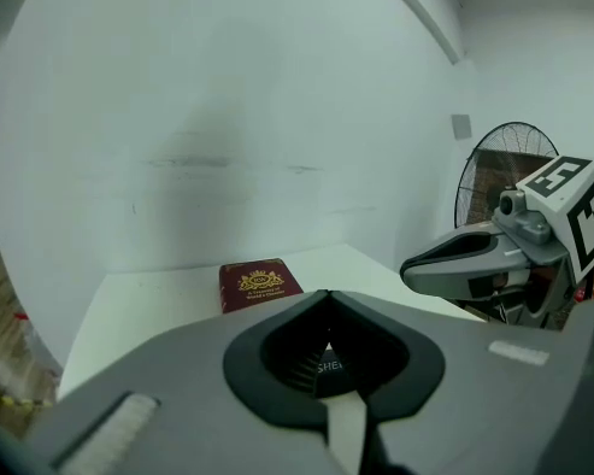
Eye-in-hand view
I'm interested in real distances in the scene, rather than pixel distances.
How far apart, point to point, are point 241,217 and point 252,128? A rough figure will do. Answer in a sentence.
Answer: The segment joining point 241,217 and point 252,128 has a length of 9 inches.
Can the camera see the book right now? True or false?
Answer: True
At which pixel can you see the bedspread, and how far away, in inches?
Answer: I'd need a view that shows the bedspread, and this one doesn't.
